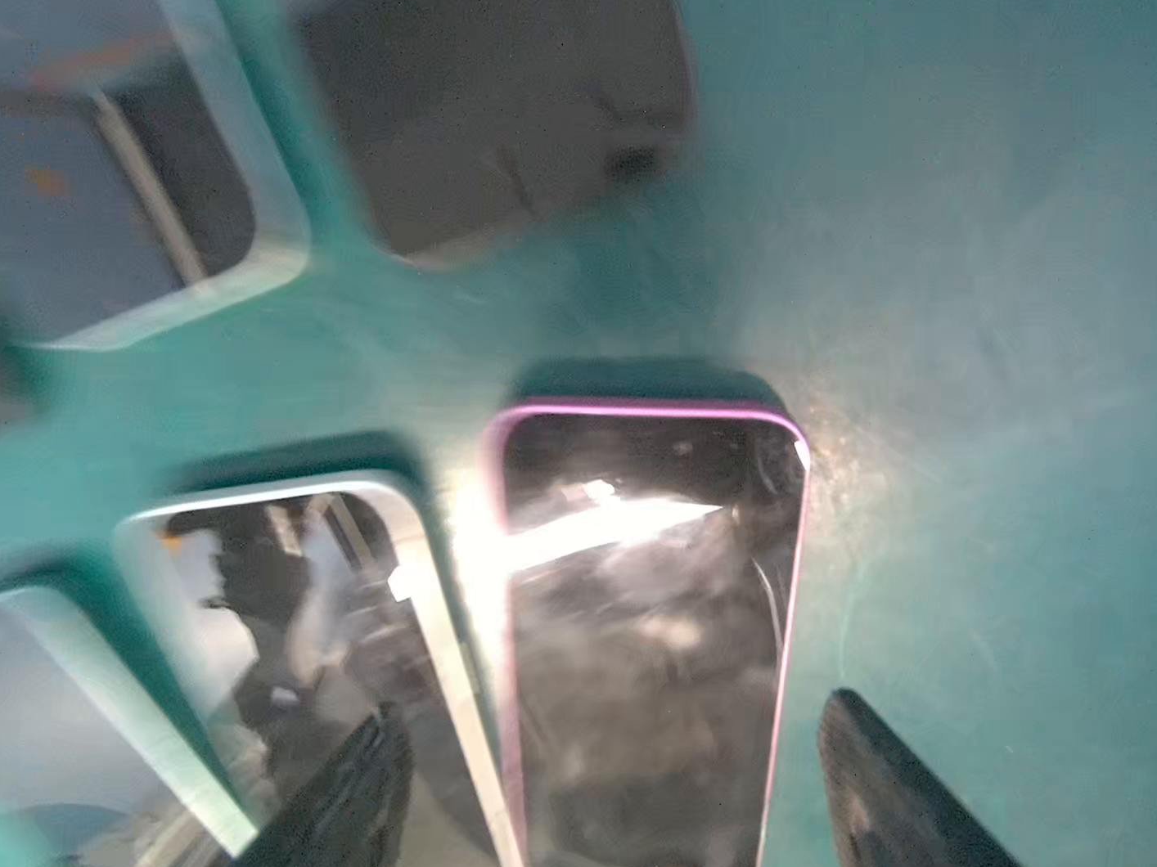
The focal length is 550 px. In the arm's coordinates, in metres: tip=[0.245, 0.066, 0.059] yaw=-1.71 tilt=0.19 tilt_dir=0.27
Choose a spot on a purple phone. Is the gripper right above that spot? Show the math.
Purple phone: at (652, 500)
Going straight down, the gripper lands at: (612, 562)
Error right in the image ~ 0.010 m
Error up in the image ~ 0.018 m
Image right, in the arm's axes = (cos(yaw), sin(yaw)) = (cos(-1.71), sin(-1.71)) = (-0.139, -0.990)
Image up, in the arm's axes = (-sin(yaw), cos(yaw)) = (0.990, -0.139)
Move = error right * image right + error up * image up = 0.010 * (-0.139, -0.990) + 0.018 * (0.990, -0.139) = (0.016, -0.012) m
Target = tip + move = (0.245, 0.066) + (0.016, -0.012) = (0.261, 0.054) m
Distance to move = sqrt(0.016**2 + (-0.012)**2) = 0.02000 m
Lined up (within 0.02 m)? 0.02000 >= 0.02, so no
